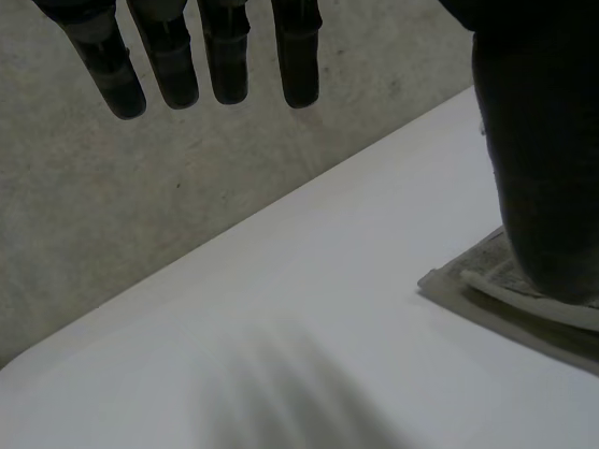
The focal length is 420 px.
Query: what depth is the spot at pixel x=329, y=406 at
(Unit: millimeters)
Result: approximately 265 mm
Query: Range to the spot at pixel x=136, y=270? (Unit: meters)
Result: approximately 0.65 m
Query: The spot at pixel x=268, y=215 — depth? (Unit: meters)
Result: approximately 0.66 m
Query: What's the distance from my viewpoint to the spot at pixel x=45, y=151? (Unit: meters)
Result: approximately 0.58 m
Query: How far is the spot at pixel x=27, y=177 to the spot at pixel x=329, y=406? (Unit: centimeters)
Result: approximately 53 cm
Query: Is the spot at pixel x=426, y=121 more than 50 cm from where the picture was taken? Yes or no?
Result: yes
